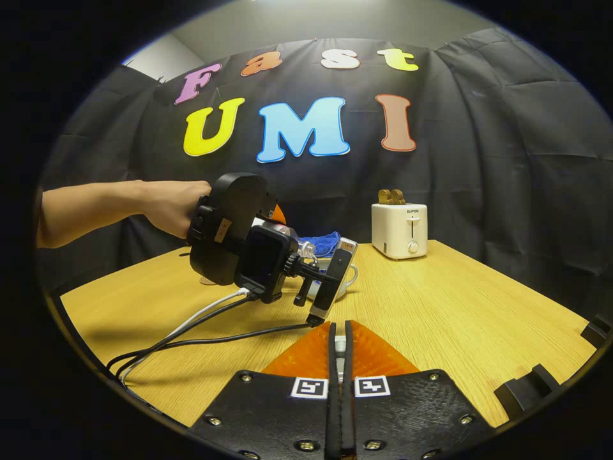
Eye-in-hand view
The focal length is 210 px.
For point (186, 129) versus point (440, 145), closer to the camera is point (440, 145).
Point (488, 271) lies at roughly 13 in from the camera.
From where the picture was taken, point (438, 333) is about 7 in away.
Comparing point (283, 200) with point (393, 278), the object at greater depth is point (283, 200).
